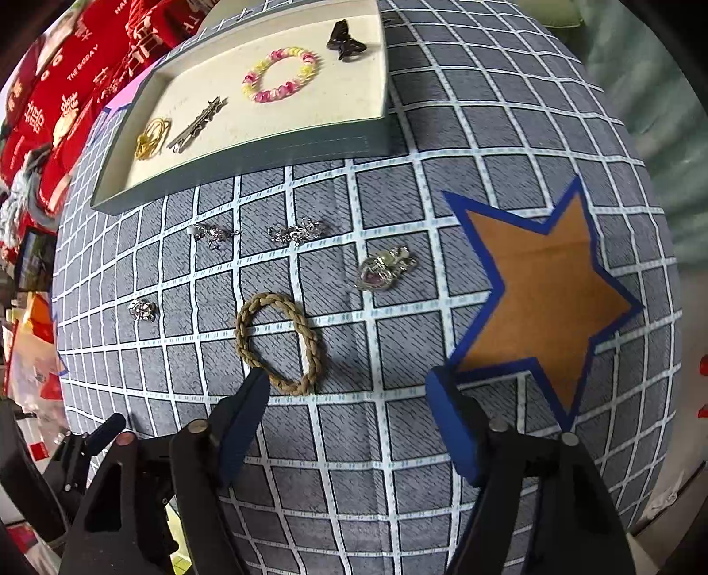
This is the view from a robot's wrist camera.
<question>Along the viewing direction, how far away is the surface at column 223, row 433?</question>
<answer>approximately 2.8 inches</answer>
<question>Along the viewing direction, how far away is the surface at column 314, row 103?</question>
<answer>approximately 6.1 inches</answer>
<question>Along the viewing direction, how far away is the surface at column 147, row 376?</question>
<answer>approximately 6.9 inches</answer>
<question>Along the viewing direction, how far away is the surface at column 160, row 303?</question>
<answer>approximately 6.9 inches</answer>
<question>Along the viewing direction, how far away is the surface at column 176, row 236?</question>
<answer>approximately 6.9 inches</answer>
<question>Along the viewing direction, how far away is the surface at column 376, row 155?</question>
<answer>approximately 5.6 inches</answer>
